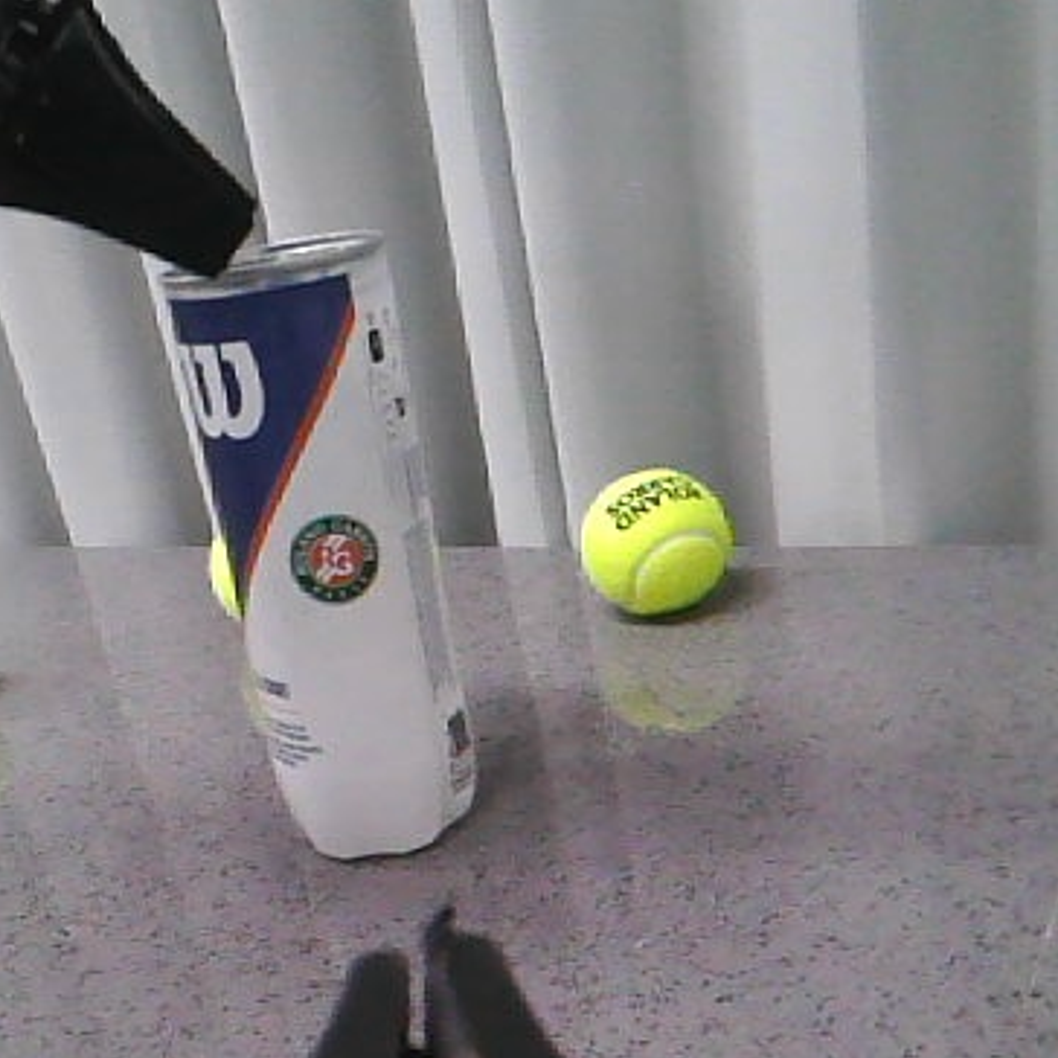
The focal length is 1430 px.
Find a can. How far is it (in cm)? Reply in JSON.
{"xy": [289, 341], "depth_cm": 41.6}
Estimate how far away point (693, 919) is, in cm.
43.6
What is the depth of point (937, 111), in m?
0.617
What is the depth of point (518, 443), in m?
0.772
